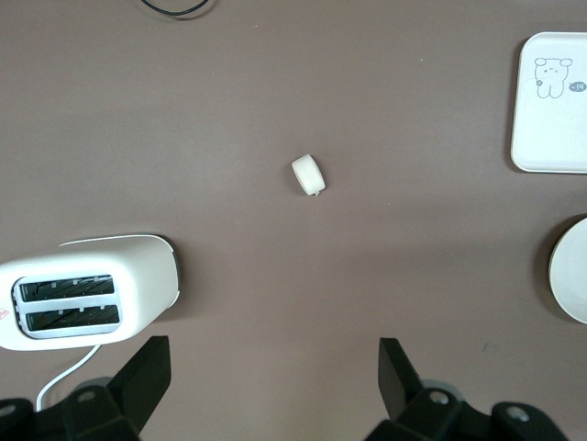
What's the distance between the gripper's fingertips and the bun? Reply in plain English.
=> I'd put it at 42.2 cm.
